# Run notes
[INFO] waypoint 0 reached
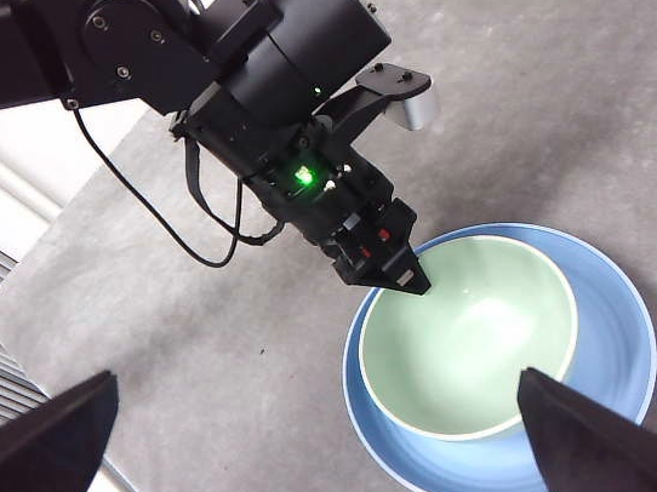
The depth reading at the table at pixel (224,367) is 48.3 cm.
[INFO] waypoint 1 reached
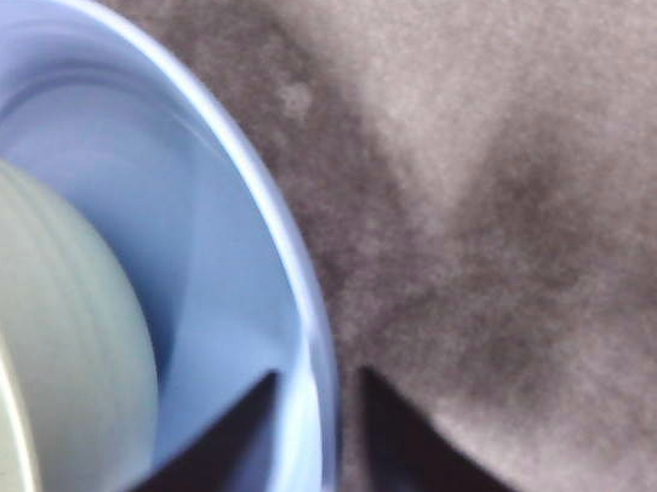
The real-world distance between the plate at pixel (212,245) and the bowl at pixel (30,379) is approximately 5.2 cm.
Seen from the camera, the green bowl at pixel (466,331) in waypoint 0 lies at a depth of 38.6 cm.
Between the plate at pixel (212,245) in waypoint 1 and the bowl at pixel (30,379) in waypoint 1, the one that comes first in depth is the bowl.
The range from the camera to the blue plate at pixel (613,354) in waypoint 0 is 34.2 cm.
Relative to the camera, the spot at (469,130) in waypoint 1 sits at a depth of 10.6 cm.
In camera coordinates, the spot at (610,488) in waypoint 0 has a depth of 9.0 cm.
